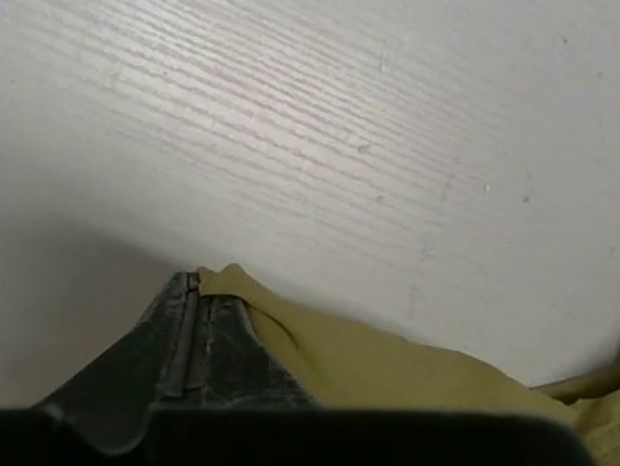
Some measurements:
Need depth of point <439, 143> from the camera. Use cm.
About 26.9 cm
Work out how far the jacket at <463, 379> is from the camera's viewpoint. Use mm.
About 274 mm
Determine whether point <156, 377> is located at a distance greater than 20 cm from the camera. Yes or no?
No
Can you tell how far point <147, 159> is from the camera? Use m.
About 0.243 m
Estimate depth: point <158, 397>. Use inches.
About 3.3 in
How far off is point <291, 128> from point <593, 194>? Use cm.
About 12.1 cm
